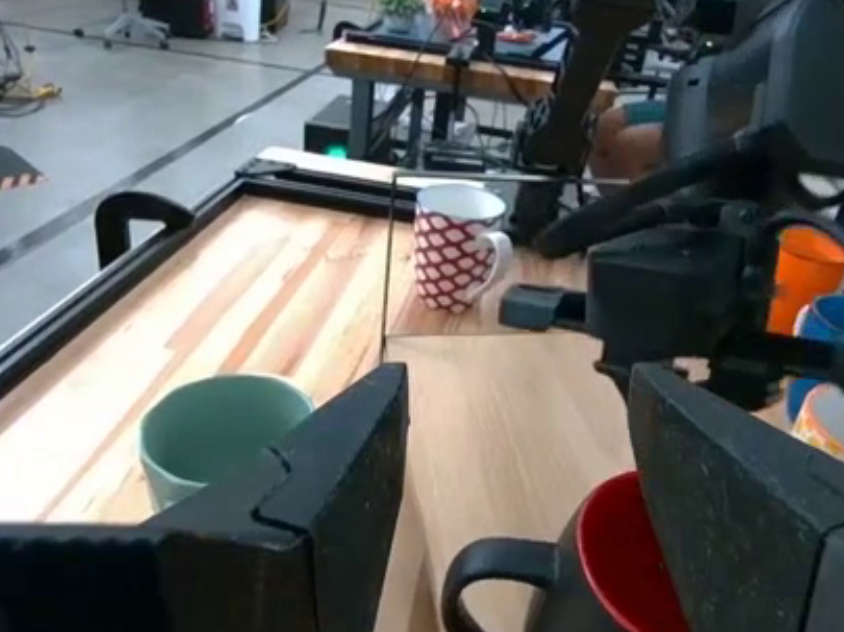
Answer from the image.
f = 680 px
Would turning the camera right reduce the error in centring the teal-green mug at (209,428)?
no
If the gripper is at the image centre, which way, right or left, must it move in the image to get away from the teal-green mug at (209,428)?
right
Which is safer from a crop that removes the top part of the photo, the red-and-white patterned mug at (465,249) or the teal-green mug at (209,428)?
the teal-green mug
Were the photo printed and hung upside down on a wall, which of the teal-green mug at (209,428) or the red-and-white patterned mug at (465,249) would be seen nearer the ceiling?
the teal-green mug
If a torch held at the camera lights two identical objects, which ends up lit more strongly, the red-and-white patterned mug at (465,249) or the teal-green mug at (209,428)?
the teal-green mug
